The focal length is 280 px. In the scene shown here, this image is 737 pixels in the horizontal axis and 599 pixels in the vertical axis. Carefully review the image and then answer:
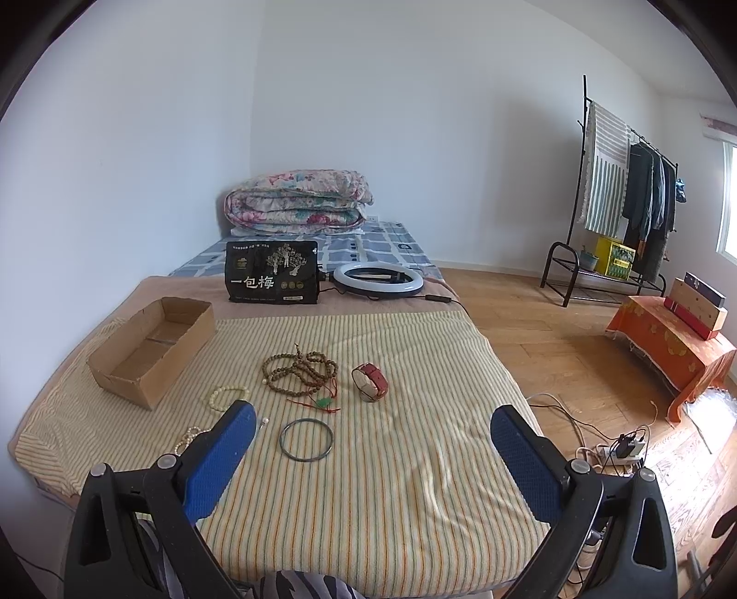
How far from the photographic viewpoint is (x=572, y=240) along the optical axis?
166.9 cm

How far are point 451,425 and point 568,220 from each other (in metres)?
2.289

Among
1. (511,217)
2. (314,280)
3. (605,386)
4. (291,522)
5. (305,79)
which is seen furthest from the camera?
(511,217)

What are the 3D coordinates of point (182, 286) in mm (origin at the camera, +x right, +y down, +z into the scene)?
(-561, -99, 711)

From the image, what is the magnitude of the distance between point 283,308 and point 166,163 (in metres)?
0.770

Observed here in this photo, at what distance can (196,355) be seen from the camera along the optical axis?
46.1cm

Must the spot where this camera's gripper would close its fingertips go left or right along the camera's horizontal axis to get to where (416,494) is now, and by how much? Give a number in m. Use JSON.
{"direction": "right", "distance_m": 0.052}

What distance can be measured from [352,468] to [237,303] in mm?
511

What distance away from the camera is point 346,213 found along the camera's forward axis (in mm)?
1335

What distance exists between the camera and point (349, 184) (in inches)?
48.22

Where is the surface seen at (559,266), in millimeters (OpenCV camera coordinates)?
(1555, -438, 1921)

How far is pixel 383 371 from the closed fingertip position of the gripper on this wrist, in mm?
347

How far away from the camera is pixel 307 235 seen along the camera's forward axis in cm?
133.8

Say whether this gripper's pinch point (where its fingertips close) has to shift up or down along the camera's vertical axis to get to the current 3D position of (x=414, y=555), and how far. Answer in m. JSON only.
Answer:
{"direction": "down", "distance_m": 0.202}

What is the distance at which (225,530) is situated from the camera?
0.694 ft

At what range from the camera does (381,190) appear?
1.710 m

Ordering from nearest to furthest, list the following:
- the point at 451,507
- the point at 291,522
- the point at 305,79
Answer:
the point at 291,522 < the point at 451,507 < the point at 305,79

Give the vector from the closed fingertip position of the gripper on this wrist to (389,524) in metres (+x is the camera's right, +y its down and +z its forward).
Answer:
(0.020, 0.181, 0.115)

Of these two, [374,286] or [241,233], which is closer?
[374,286]

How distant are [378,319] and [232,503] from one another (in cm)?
46.1

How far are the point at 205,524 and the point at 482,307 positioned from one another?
1546mm

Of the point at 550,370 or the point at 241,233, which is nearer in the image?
the point at 550,370

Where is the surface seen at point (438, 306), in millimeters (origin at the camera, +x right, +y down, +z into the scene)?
(173, -35, 702)

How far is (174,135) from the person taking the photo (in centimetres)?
71.0

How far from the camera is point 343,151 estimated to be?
5.128 feet

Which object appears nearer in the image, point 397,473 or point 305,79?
point 397,473

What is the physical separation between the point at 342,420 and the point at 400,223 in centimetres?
158.3
